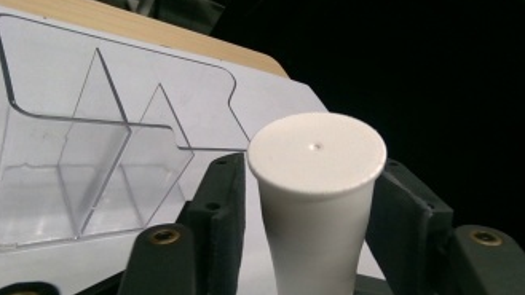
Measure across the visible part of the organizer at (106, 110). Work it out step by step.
Actual size ≈ 11.4 cm
Opposite edges: (102, 233), (124, 43)
Size in the image = √((124 − 102)² + (233 − 43)²) = 191 px
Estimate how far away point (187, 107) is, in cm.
23.5
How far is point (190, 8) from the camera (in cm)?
207.8
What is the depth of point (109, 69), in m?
0.187
